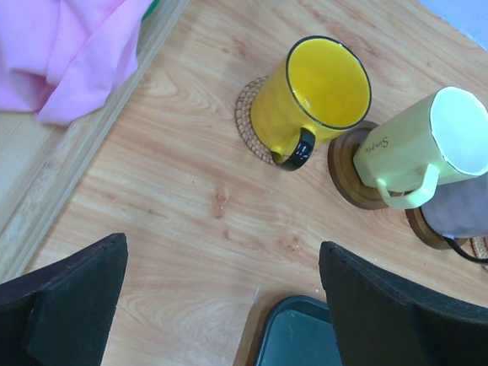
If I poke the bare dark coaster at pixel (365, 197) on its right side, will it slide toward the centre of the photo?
yes

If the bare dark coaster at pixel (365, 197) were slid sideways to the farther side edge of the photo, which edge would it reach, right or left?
left

